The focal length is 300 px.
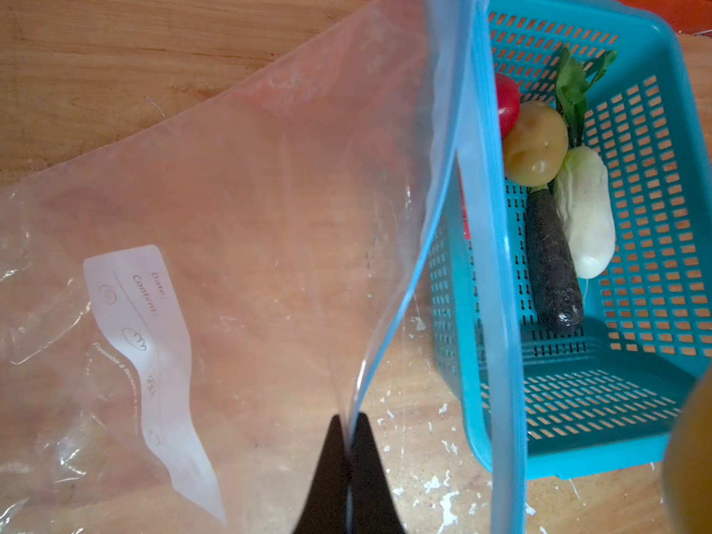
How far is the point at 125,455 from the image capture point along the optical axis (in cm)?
23.7

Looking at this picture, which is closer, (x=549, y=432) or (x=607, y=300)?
(x=549, y=432)

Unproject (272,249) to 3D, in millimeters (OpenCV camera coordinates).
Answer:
(-79, -16, 284)

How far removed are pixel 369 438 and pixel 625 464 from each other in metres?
0.24

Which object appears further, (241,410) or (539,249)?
(539,249)

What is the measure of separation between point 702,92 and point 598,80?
29.0cm

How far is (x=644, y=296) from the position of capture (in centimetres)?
31.4

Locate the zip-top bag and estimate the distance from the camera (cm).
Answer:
(234, 220), 27.9 cm

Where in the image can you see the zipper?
(499,277)

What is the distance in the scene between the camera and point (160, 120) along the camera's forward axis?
0.28 meters

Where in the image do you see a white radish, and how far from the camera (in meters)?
(589, 216), 0.316 meters

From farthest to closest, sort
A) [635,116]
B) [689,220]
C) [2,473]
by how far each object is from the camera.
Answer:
[635,116], [689,220], [2,473]

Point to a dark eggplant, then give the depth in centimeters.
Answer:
(556, 263), 31.2 centimeters

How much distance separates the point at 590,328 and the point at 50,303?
20.43 inches

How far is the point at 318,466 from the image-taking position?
0.243 ft

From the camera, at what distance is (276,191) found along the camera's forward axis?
0.29 metres

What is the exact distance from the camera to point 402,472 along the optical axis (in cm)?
28.5

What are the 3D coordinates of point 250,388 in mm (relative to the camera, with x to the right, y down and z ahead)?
(-92, 98, 264)

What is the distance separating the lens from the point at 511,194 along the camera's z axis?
35.0 cm

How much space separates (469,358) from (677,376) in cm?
23.9

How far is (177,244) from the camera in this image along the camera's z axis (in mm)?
265
